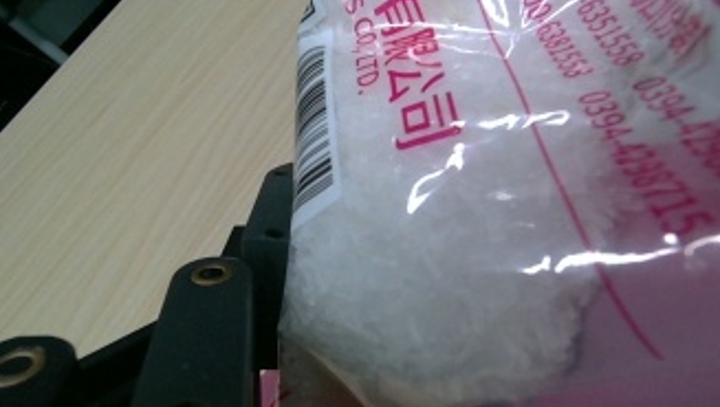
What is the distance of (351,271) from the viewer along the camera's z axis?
72mm

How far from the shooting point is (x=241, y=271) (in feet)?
0.25

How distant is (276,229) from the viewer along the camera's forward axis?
0.09 m

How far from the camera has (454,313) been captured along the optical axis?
6.4 cm

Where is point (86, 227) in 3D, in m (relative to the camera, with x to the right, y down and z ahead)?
(-0.156, 0.014, 0.267)

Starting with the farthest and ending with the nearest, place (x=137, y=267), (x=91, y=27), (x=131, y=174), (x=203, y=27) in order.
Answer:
(x=91, y=27) > (x=203, y=27) > (x=131, y=174) > (x=137, y=267)

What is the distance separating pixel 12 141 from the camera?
36.1 centimetres

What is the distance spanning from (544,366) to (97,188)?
288 millimetres

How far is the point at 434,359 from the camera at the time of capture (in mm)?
63

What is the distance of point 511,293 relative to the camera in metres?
0.06

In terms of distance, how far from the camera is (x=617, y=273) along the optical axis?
58 mm

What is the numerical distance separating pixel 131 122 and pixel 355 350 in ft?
0.94

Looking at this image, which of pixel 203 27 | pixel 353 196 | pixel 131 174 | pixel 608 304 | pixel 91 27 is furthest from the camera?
pixel 91 27

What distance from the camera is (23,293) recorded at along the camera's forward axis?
0.26 metres

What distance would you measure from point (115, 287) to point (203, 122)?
100 millimetres

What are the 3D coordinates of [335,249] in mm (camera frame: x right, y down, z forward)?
(-4, 7, 75)

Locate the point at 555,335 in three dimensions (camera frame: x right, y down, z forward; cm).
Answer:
(2.4, 1.6, 5.9)

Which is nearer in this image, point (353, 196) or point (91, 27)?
point (353, 196)

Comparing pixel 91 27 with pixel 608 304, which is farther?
pixel 91 27

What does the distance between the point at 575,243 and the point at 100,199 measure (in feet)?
0.92

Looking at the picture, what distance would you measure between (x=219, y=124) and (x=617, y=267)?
23.6cm

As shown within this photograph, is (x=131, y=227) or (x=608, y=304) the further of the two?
(x=131, y=227)

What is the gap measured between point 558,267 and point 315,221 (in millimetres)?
38
